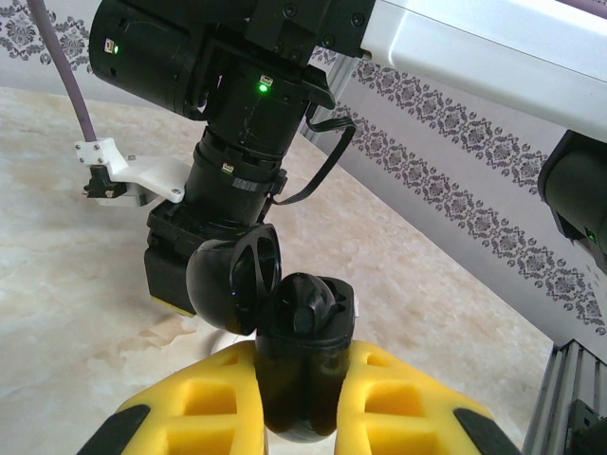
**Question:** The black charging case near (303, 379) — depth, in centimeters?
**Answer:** 7

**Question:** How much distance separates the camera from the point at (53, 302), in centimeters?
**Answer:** 28

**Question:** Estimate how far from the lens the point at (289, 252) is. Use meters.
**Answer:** 0.48

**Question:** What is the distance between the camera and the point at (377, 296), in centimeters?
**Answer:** 49

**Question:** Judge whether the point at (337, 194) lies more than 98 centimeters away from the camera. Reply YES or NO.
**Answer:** NO

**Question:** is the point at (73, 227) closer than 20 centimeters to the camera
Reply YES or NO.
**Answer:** NO

